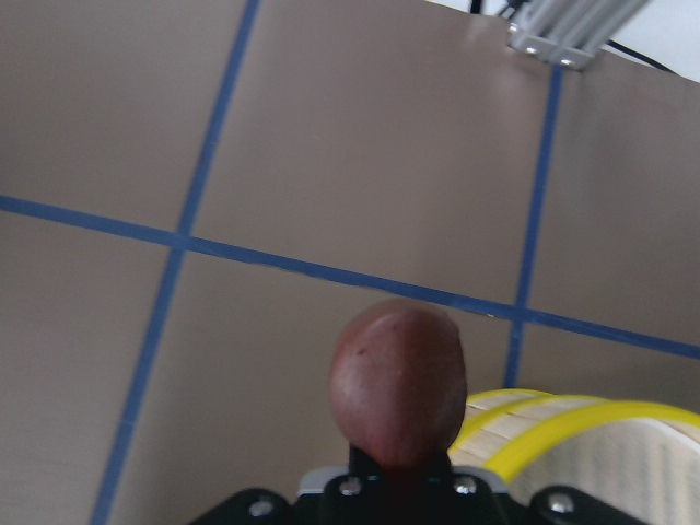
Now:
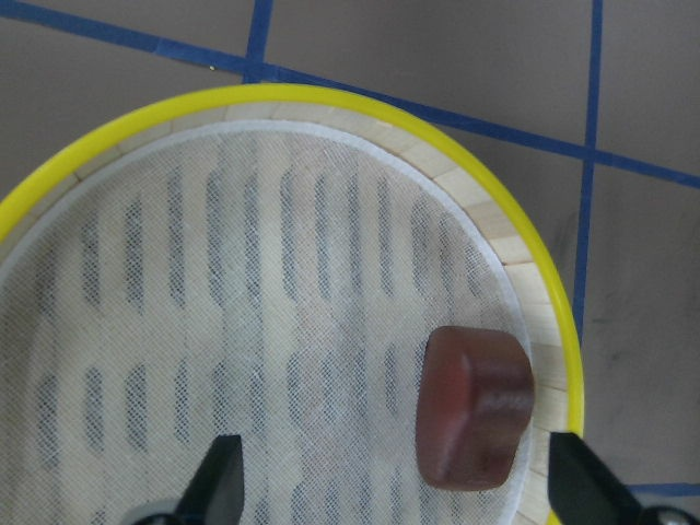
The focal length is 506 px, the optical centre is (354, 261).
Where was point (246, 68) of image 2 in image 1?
[515, 314]
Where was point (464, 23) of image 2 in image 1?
[680, 265]
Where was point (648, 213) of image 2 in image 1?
out of view
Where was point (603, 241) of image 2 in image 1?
out of view
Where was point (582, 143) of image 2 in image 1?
out of view
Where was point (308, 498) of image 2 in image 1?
out of view
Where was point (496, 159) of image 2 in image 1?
out of view
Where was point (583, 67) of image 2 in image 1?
out of view
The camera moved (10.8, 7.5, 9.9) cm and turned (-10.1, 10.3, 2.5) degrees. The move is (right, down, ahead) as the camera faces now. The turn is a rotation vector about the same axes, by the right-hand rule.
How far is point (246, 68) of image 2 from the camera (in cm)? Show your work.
In image 1: (515, 314)
Lens distortion: small
With the camera's turn undone = (515, 314) rotated by (10.1, -10.3, -2.5) degrees = (419, 219)
Disparity in x = 419 - 246 = 173 px
Pixels from centre = 419 - 354 = 65 px
Depth = (focal length * move right - pixels from centre * move ahead) / disparity = (506 * 10.8 - 65 * 9.9) / 173 = (5464.8 - 643.5) / 173 = 4821.3 / 173 = 27.9 cm
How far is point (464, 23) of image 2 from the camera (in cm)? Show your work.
In image 1: (680, 265)
Lens distortion: small
With the camera's turn undone = (680, 265) rotated by (10.1, -10.3, -2.5) degrees = (565, 167)
Disparity in y = 167 - 23 = 144 px
Pixels from centre = 167 - 261 = -94 px
Depth = (focal length * move down - pixels from centre * move ahead) / disparity = (506 * 7.5 - (-94) * 9.9) / 144 = (3795 - (-930.6)) / 144 = 4725.6 / 144 = 32.8 cm
